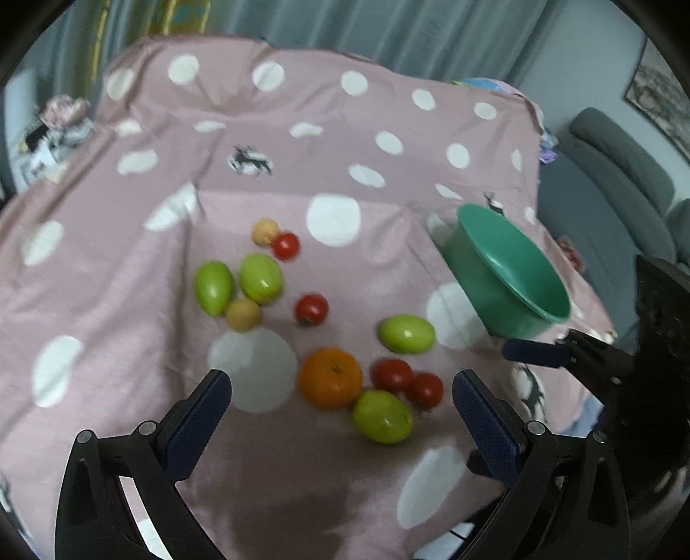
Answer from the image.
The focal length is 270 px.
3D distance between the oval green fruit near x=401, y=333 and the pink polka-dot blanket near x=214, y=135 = 18.1 inches
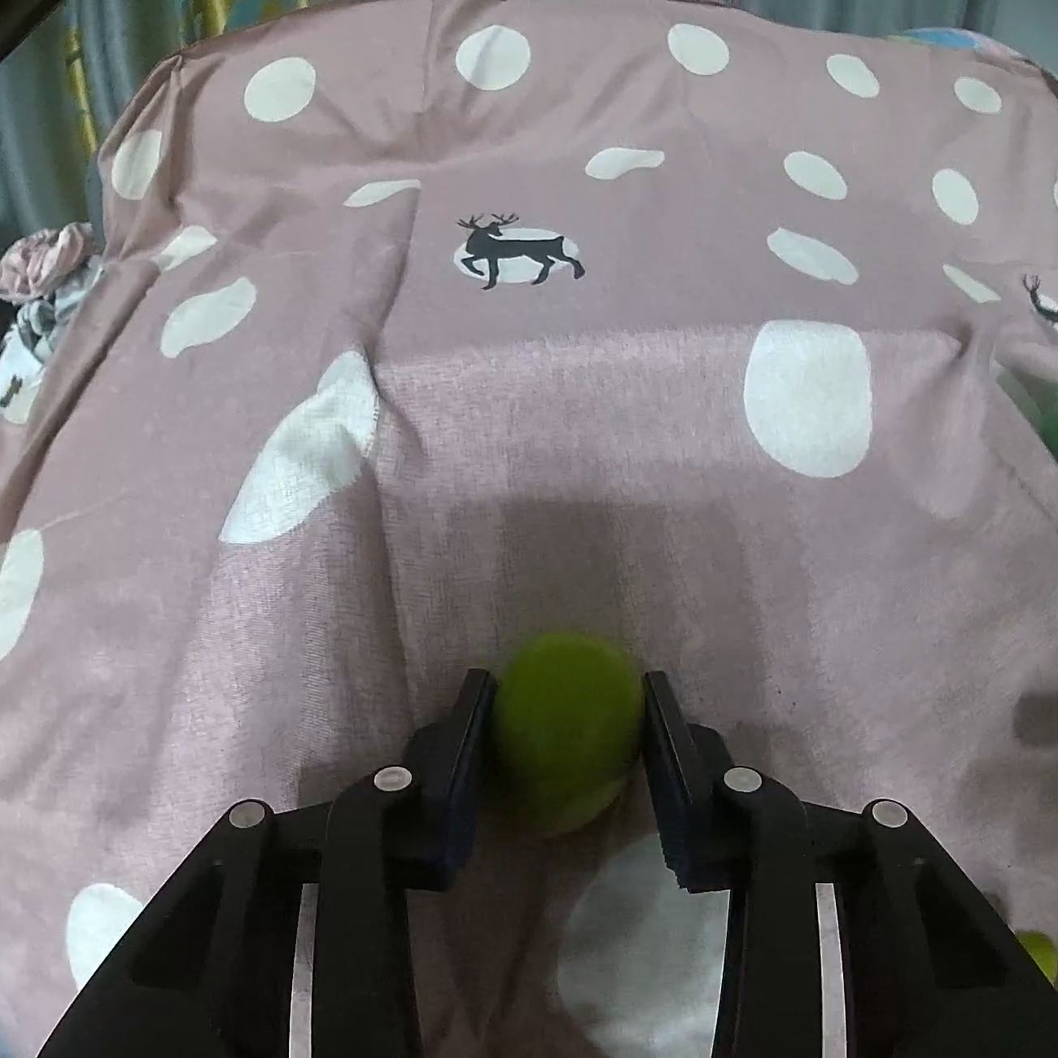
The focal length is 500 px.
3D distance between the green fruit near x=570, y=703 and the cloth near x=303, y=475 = 3.6 inches
